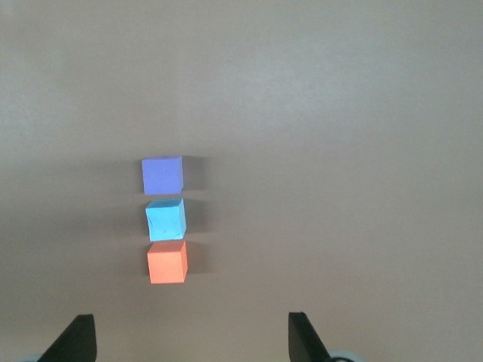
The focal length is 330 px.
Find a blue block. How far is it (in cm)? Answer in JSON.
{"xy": [165, 214], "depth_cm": 59.0}
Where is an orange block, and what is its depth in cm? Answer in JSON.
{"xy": [167, 256], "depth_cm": 59.4}
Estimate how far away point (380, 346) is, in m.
0.684
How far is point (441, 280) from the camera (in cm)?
64.0
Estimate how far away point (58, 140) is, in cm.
61.2
